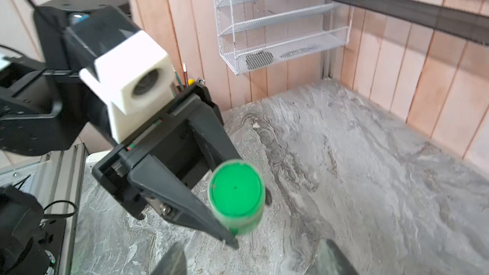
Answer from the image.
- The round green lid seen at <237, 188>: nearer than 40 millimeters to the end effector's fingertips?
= no
